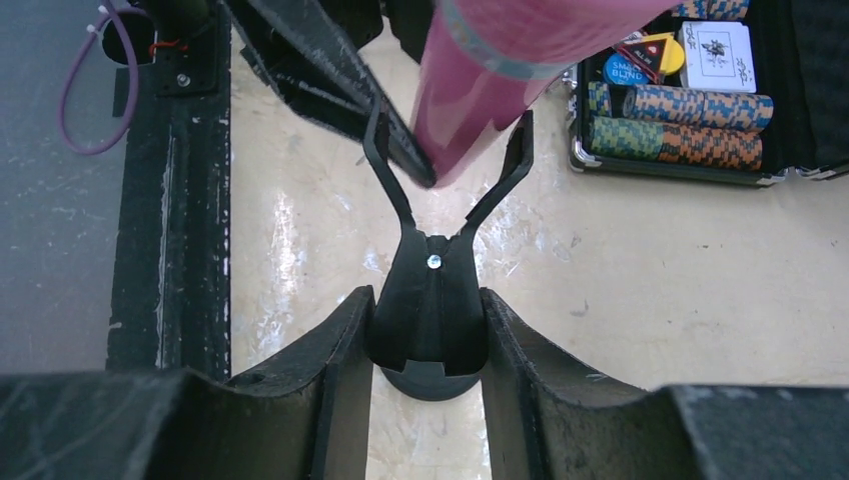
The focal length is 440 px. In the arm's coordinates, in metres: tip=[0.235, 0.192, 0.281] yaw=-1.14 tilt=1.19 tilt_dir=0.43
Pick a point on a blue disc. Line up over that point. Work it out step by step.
Blue disc: pixel (626, 70)
Spot straight below the gripper: (427, 322)
Gap right in the picture ≈ 0.214 m
Gap up in the picture ≈ 0.324 m
Picture right, in the arm's axes = (cos(yaw), sin(yaw)) = (cos(-1.14), sin(-1.14)) = (0.418, -0.909)
Picture up, in the arm's axes = (-sin(yaw), cos(yaw)) = (0.909, 0.418)
Move = gap right × picture right + gap up × picture up = 0.214 × (0.418, -0.909) + 0.324 × (0.909, 0.418) = (0.384, -0.059) m
New position = tip + move = (0.235, 0.192) + (0.384, -0.059) = (0.619, 0.133) m
Distance to move = √(0.384² + (-0.059)²) = 0.389 m
Lined up before the move (within 0.02 m)? 0.389 ≥ 0.02, so no
